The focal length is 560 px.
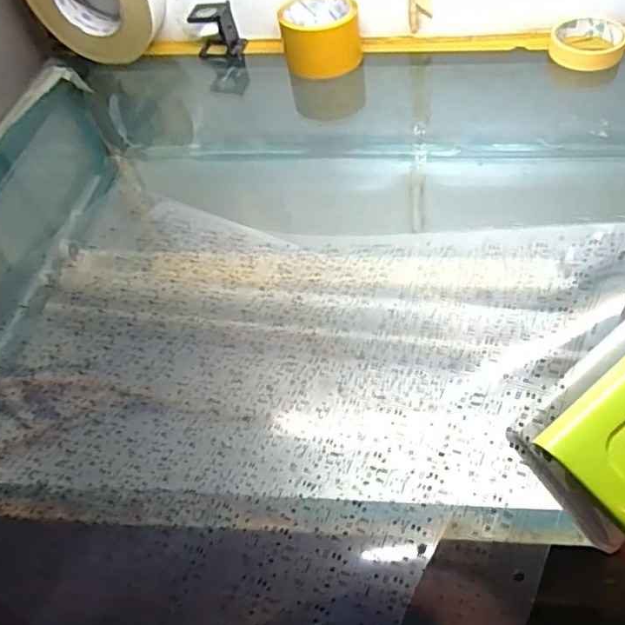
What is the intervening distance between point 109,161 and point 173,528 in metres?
0.766

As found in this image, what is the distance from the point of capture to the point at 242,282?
0.500 m

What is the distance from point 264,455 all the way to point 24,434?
0.218 meters

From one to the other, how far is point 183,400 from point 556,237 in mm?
283

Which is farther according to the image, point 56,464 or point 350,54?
point 350,54

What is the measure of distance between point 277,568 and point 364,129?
27.45 inches

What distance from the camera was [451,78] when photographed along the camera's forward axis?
786 mm

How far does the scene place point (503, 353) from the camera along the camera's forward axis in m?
0.286

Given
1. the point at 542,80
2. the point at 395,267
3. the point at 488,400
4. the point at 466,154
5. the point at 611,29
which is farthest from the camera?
the point at 466,154

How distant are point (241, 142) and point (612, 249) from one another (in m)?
0.726

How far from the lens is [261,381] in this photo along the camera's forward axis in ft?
1.280

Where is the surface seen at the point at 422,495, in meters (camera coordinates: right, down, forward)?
(0.055, 0.092, 0.266)

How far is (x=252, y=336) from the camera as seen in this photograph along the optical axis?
0.441 metres

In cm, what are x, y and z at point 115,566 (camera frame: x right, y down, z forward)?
(-11.3, 15.0, 33.3)

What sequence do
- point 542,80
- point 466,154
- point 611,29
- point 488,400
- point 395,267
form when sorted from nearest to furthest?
point 488,400 < point 395,267 < point 611,29 < point 542,80 < point 466,154

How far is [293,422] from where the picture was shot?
336 millimetres

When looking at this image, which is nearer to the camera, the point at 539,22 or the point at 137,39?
the point at 539,22

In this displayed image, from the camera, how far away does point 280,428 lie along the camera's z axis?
1.111 ft

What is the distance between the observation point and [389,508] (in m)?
0.269

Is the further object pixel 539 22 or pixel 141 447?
pixel 539 22

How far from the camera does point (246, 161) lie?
0.965 m

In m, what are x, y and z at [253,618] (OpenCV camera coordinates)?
(-0.029, 0.157, 0.277)

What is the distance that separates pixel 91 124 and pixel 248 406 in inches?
27.42
